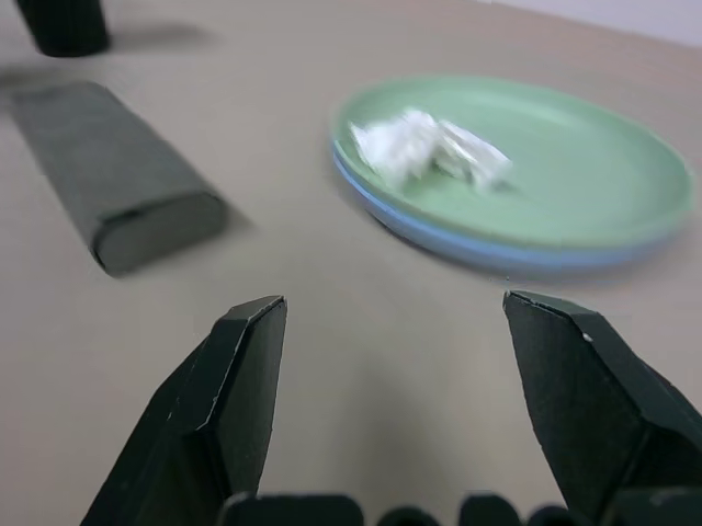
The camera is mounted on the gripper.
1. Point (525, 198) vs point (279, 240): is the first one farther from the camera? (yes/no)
Yes
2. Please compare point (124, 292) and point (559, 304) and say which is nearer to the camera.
Point (559, 304)
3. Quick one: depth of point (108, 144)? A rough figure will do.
212 mm
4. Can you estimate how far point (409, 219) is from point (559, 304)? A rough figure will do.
109 mm
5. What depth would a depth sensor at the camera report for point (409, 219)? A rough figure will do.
190 mm
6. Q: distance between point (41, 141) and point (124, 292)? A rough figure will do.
106 mm
